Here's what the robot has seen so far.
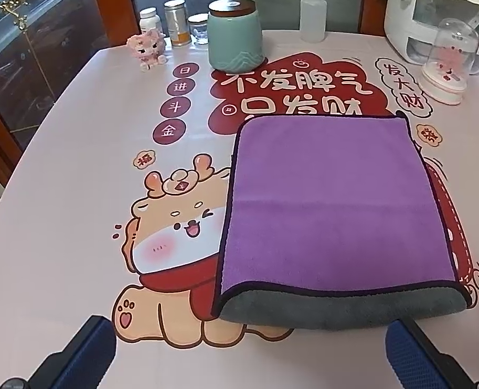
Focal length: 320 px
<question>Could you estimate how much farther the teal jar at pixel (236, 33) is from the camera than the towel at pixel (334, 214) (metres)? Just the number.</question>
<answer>0.154</answer>
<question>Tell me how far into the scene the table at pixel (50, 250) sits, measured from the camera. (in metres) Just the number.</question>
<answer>0.388</answer>
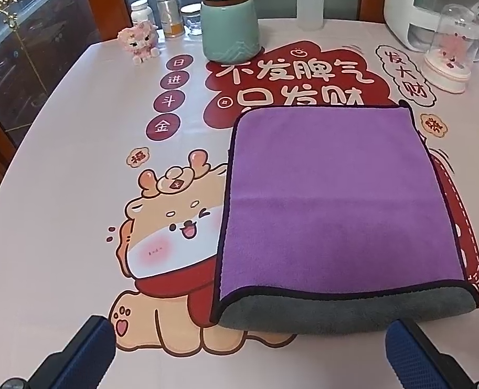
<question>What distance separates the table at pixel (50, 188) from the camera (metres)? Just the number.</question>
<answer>0.443</answer>
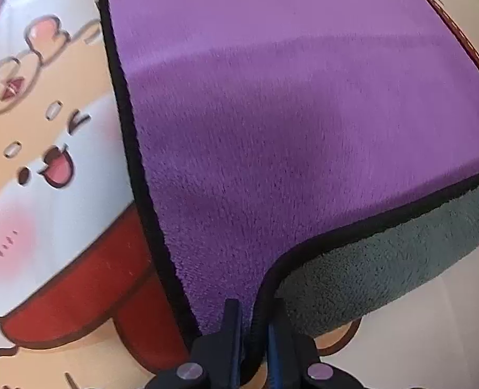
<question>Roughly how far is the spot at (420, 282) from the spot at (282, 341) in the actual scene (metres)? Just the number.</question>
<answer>0.099</answer>
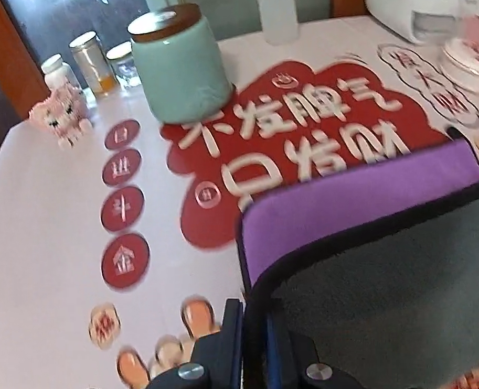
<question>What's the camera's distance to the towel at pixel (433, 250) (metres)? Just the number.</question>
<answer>0.133</answer>
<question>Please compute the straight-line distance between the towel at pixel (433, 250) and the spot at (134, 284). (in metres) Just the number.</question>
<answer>0.249</answer>
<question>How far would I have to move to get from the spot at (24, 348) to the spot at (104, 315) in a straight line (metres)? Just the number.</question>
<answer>0.112</answer>
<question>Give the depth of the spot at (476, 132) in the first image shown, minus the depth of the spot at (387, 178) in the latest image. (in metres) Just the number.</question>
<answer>0.187</answer>
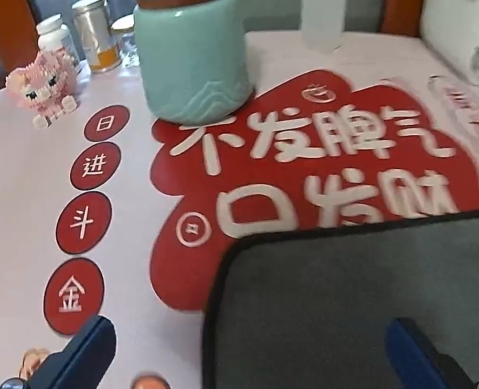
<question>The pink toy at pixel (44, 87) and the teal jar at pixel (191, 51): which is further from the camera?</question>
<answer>pink toy</answer>
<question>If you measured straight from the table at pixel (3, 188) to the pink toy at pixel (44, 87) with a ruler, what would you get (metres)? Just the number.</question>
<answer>0.126</answer>
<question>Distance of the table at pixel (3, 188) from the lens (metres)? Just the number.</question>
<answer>0.289</answer>
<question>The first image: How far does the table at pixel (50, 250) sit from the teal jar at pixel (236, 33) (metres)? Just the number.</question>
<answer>0.475</answer>
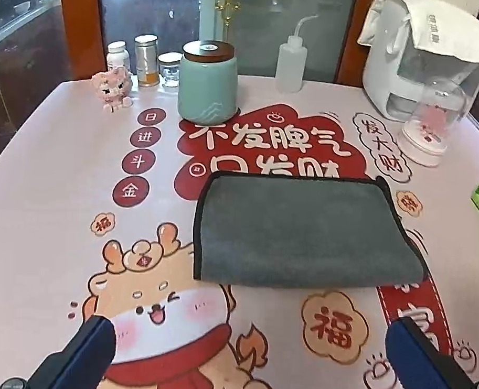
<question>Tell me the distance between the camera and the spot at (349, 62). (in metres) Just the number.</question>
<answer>0.747</answer>
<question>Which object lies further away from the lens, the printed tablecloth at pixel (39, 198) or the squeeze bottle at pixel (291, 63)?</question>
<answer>squeeze bottle</answer>
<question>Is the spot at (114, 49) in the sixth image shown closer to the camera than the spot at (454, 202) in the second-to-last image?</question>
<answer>no</answer>
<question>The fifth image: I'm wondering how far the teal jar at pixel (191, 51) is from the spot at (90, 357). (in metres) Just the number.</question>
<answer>0.241</answer>
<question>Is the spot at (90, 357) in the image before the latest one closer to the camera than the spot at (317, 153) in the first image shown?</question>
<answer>yes</answer>
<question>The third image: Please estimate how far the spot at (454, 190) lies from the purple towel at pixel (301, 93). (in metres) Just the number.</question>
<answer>0.109</answer>
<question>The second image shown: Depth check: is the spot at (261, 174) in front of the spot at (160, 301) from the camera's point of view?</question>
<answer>no</answer>
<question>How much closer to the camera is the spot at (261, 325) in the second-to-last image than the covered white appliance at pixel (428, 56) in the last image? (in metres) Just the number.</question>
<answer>0.367</answer>
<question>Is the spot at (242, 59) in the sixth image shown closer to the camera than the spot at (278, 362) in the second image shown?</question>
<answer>no</answer>
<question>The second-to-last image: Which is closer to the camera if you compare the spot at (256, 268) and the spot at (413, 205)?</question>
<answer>spot at (256, 268)</answer>
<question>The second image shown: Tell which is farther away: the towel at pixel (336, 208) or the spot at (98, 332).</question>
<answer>towel at pixel (336, 208)</answer>
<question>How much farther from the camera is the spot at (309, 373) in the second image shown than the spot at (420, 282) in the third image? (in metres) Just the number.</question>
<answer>0.122</answer>
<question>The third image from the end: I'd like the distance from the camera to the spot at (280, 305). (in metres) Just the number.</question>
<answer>0.111</answer>
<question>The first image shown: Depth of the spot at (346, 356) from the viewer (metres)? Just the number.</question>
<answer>0.284</answer>
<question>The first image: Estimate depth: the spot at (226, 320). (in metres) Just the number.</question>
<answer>0.308</answer>
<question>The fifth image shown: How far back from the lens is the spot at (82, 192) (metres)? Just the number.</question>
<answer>0.273</answer>
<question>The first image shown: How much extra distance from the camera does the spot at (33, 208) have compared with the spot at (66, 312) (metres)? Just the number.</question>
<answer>0.108</answer>
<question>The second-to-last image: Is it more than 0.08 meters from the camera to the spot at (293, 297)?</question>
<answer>yes</answer>
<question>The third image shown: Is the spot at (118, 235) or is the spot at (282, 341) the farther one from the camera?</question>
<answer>spot at (118, 235)</answer>
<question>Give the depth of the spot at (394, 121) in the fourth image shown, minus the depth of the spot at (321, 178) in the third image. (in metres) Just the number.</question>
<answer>0.195</answer>
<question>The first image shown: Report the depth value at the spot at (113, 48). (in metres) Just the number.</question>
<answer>0.772</answer>
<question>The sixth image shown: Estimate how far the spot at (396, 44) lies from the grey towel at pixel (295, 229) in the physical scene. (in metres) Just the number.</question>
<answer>0.431</answer>
